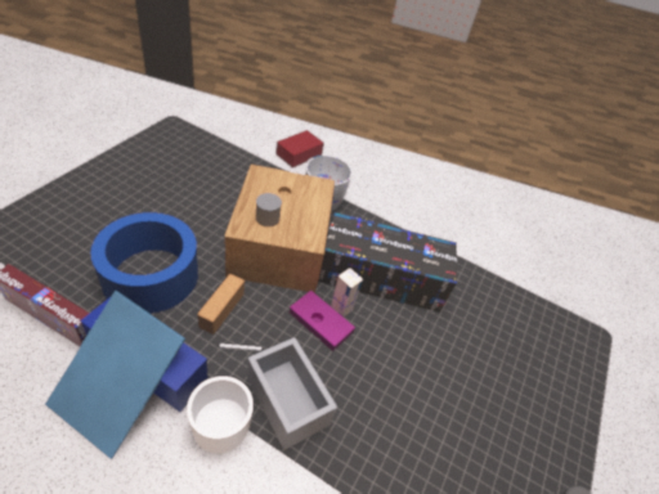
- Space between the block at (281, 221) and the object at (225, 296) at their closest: 14 millimetres
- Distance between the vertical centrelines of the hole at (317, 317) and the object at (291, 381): 93 millimetres
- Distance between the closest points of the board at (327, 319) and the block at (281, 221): 6 millimetres
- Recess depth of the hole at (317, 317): 10 millimetres
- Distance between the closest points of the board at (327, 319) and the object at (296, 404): 37 millimetres
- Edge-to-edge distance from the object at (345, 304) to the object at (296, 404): 76 millimetres
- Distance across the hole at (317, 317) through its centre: 14 millimetres
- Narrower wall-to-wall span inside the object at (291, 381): 38 millimetres
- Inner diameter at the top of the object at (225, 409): 48 millimetres
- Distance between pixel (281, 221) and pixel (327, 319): 117 millimetres
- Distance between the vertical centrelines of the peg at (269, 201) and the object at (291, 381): 178 millimetres
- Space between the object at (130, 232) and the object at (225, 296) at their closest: 32 millimetres
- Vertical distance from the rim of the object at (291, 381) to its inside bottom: 34 millimetres
